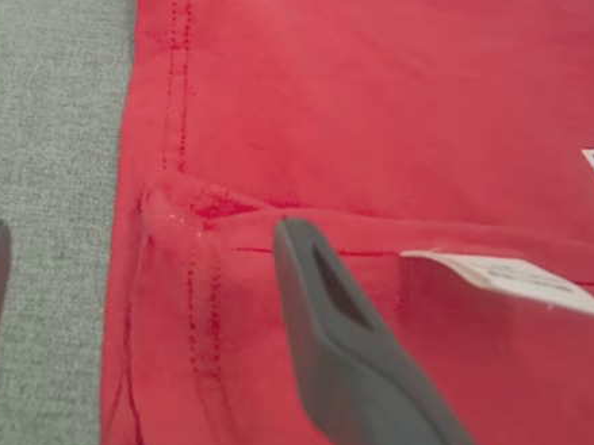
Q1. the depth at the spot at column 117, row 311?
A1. 14.3 cm

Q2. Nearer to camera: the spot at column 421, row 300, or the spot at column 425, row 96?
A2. the spot at column 421, row 300

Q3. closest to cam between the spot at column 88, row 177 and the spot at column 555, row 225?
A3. the spot at column 88, row 177

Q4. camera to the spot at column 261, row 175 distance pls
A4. 18.2 cm

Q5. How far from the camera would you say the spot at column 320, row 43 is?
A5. 23.6 cm

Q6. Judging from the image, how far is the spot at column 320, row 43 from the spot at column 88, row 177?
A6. 10.5 cm

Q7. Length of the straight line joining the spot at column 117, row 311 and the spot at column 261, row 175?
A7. 5.9 cm

